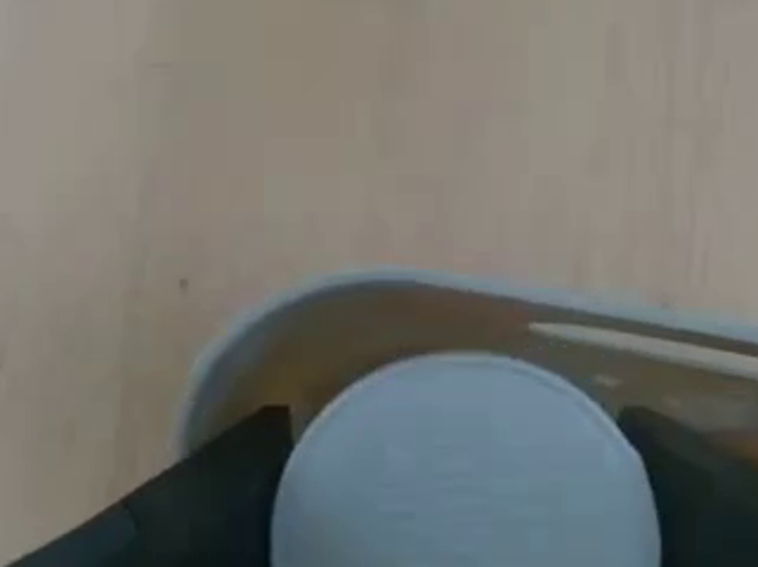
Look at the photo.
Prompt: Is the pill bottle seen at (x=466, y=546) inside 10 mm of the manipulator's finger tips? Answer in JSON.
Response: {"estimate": false}

